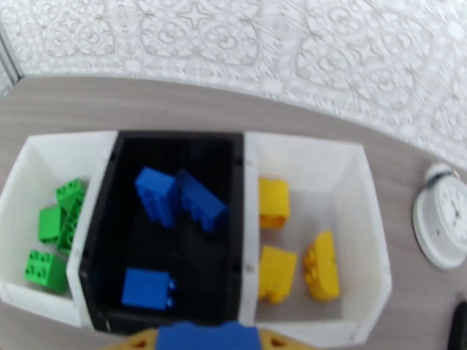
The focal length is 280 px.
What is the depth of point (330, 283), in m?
0.224
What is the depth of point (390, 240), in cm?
27.4
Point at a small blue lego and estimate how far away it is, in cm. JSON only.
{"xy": [156, 186], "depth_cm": 23.6}
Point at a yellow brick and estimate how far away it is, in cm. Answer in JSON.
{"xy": [278, 263], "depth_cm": 23.3}
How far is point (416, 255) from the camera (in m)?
0.262
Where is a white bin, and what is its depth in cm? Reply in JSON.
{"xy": [50, 161], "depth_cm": 28.5}
